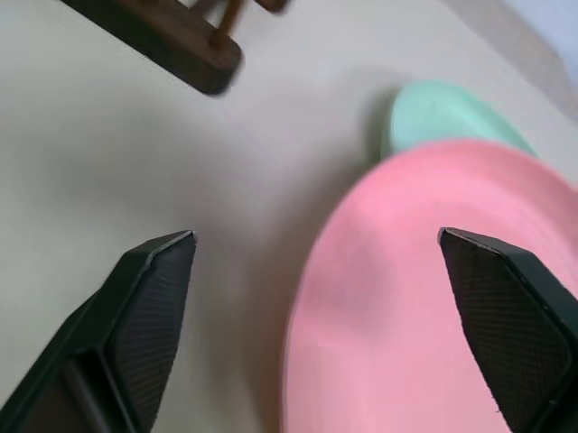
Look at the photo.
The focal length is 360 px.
Q1. Does point <387, 210> appear deeper in the image than point <489, 292>?
A1. Yes

Q2. How much is the distance from point <387, 210> to point <233, 239>, in mm? Number only.
A2. 71

Q3. Where along the depth axis is point <359, 365>, counting from the camera, in mm? Number only.
A3. 138

Q4. What's the depth to point <508, 265>, in mm? Number only.
A4. 71

Q5. What depth does the camera see point <375, 414> at, in mm? Number only.
A5. 134

